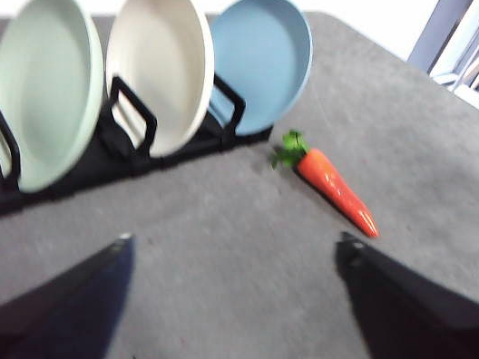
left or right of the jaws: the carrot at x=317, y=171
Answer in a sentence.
Pretty sure it's right.
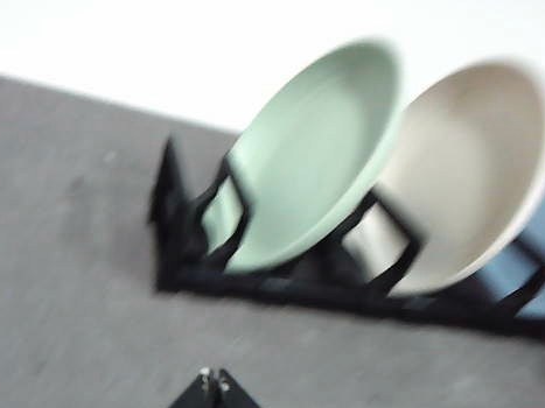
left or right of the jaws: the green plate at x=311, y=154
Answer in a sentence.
Pretty sure it's right.
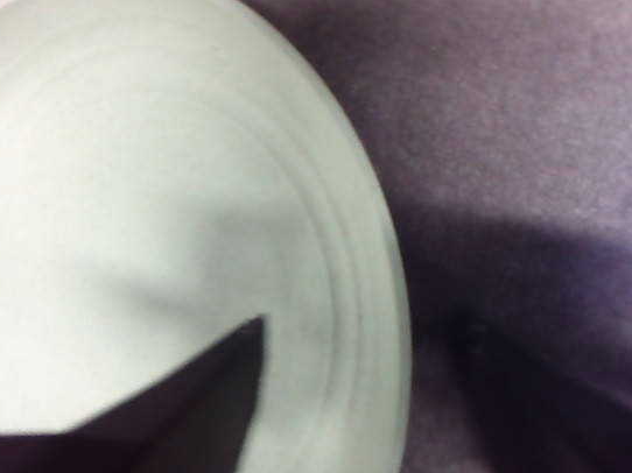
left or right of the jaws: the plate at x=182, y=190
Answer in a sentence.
Pretty sure it's left.
